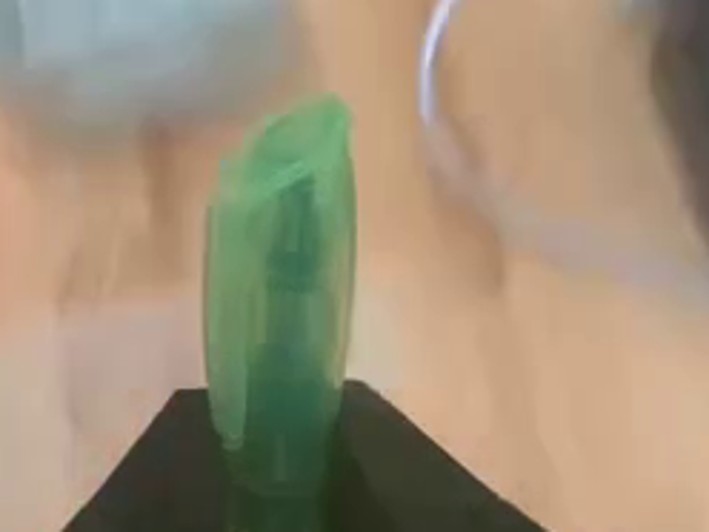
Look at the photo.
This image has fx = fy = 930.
**Which sits closer to the camera, the point at (696, 433) or the green marker @ (278, 321), in this frame?**
The green marker @ (278, 321).

**Calculate the distance from the point at (410, 476) to the green marker @ (278, 321).**
1.9 cm.

**Estimate the distance between the camera and the point at (664, 444).**
36.3 cm.

**Can you measure the point at (704, 241) to the point at (561, 447)?**
9.7 cm.

**The point at (561, 447) is how far from the camera?**
36.3 cm.

**Is it the case that the point at (410, 476) is closer to the camera than the point at (704, 241)?**
Yes.

**What's the range from the camera to the point at (353, 504)?**
7.9 cm.

**what is distance of the point at (304, 224) to the camera**
8.8 cm.

